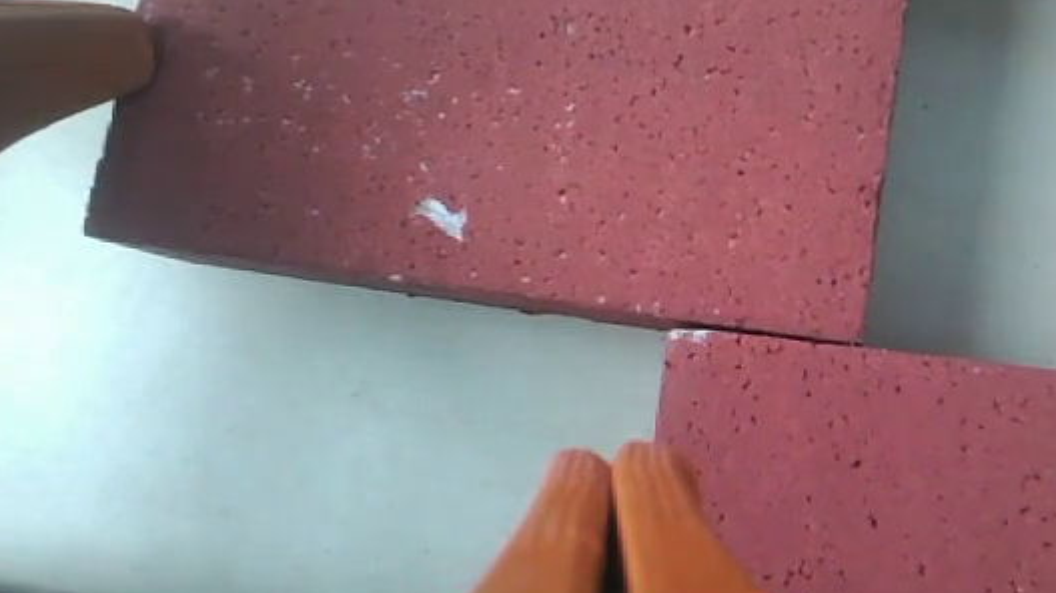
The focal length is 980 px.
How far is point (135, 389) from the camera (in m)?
0.346
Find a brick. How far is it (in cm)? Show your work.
Position in the image: (594, 79)
Edge pixels: (158, 73), (885, 127)
Apparent size = √((885 − 158)² + (127 − 73)²) = 729 px
Physical size ≈ 22.1 cm
Distance = focal length × physical size / apparent size = 980 × 22.1 / 729 = 29.7 cm
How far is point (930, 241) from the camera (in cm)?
29.8
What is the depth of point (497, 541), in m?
0.309
